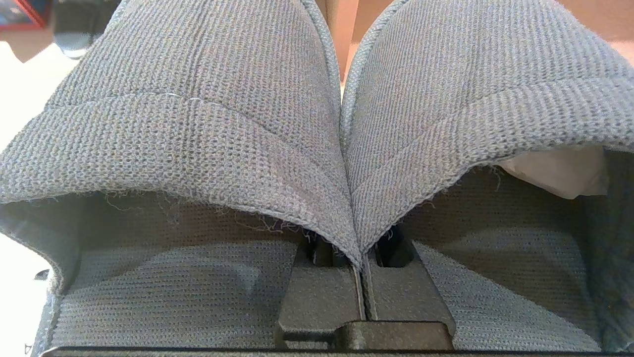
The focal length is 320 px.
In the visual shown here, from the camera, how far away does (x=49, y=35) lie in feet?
2.32

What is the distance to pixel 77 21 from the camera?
68.9cm

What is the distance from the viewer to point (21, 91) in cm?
74.8

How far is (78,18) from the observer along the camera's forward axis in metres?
0.69

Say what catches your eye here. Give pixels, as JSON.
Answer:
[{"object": "slippers", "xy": [198, 124]}]

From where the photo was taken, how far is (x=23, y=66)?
687 mm

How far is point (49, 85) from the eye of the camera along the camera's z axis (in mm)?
739
